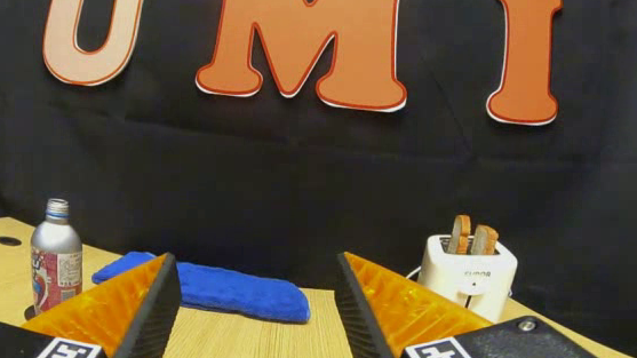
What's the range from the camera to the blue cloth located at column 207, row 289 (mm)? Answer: 578 mm
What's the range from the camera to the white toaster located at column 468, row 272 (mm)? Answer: 431 mm
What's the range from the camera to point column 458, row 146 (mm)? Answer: 598 mm
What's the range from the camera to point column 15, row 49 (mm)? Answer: 567 mm
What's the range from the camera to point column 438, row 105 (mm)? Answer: 582 mm
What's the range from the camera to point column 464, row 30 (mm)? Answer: 545 mm
